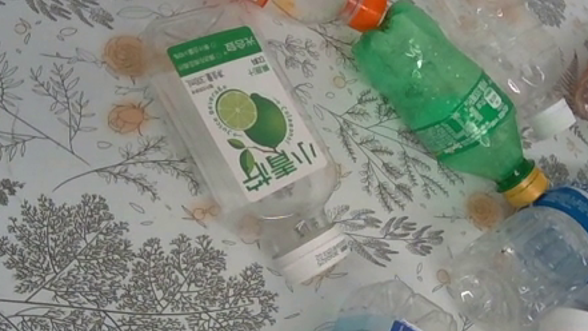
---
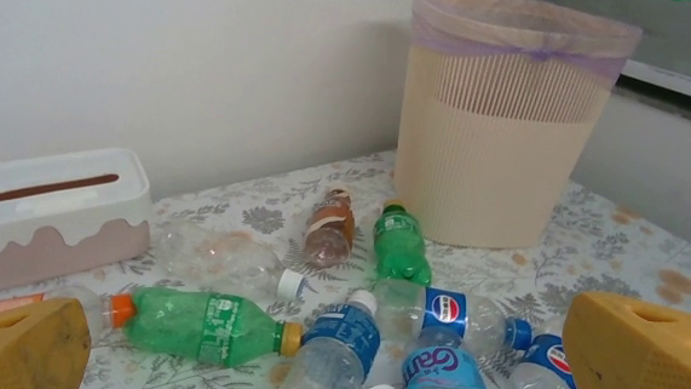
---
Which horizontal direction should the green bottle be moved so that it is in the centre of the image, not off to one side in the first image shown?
left
